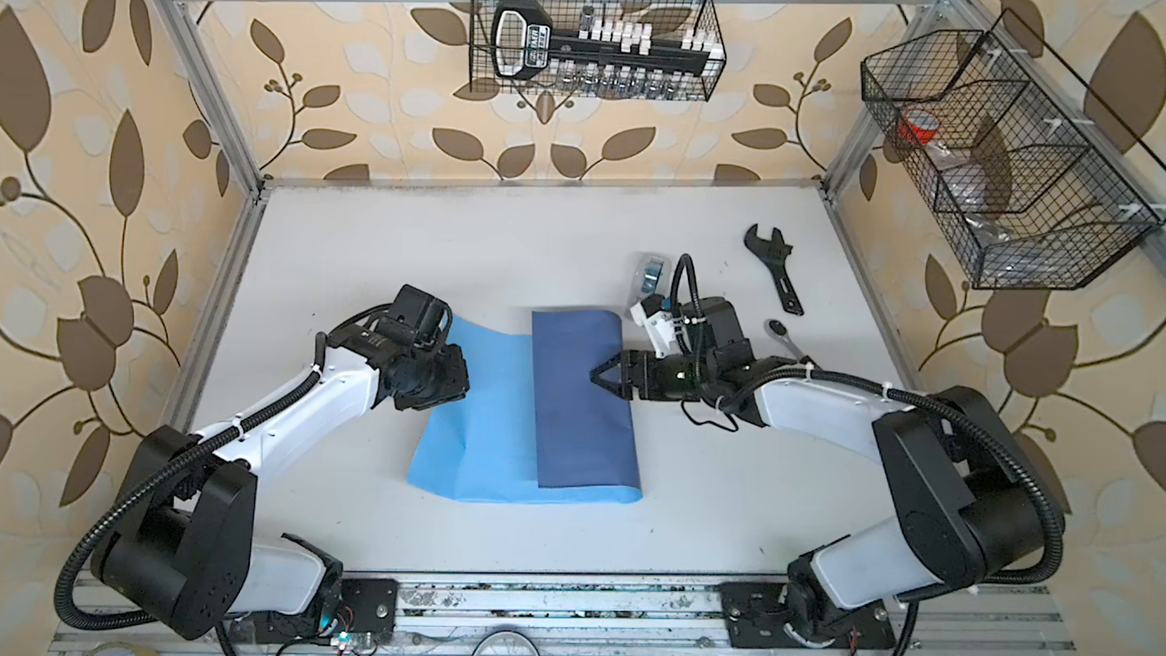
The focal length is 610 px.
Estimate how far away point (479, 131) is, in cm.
117.0
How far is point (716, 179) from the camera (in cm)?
125.4
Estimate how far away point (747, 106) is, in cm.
111.5
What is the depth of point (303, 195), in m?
1.227
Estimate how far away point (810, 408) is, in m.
0.588
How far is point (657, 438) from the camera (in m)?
0.905
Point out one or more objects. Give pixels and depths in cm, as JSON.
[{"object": "aluminium base rail", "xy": [463, 632], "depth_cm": 74.4}, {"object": "black adjustable wrench", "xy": [773, 250], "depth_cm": 111.0}, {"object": "red handled ratchet wrench", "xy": [776, 328], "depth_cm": 100.2}]
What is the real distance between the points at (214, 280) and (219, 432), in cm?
76.8
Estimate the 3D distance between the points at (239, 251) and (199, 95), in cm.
29.8
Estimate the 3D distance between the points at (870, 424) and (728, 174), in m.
0.830
